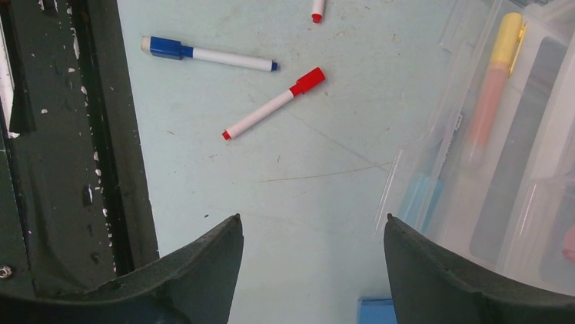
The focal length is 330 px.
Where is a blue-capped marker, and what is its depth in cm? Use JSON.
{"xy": [165, 48], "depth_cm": 27.1}
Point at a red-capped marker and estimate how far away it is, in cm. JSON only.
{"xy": [312, 78], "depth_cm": 29.7}
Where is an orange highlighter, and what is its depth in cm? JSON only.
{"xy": [511, 28], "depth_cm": 24.1}
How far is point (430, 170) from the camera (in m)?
0.24
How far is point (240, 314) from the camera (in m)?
0.30
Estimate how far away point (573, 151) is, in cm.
19.9
